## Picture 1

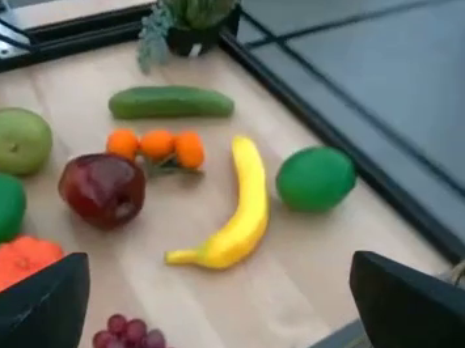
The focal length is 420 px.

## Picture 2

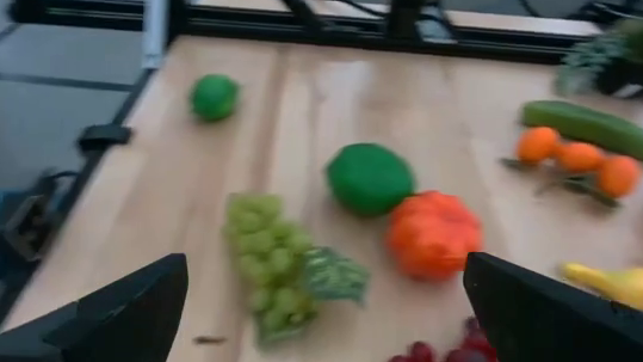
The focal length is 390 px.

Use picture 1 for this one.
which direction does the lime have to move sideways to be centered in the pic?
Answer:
left
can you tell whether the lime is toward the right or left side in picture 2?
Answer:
left
